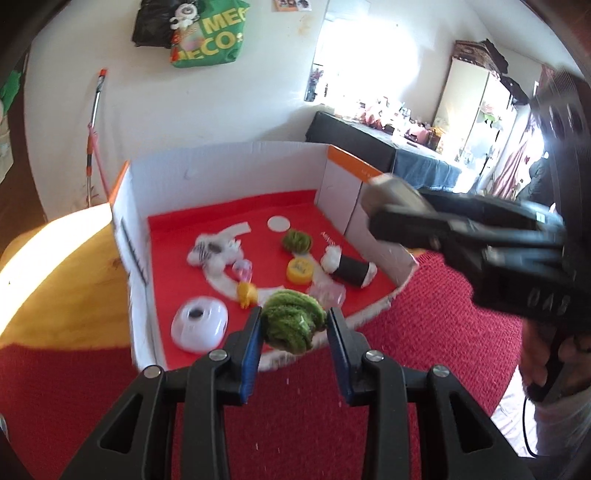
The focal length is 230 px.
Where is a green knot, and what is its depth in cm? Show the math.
Location: (292, 315)
Edge pixels: (282, 349), (303, 293)
Apparent size = sqrt((303 - 282)^2 + (349 - 293)^2) = 60 px
True size ≈ 3.2 cm
Distance = focal length * true size / apparent size = 230 * 3.2 / 60 = 12.3 cm
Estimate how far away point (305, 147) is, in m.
0.30
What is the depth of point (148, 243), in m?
0.25
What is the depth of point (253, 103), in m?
1.00
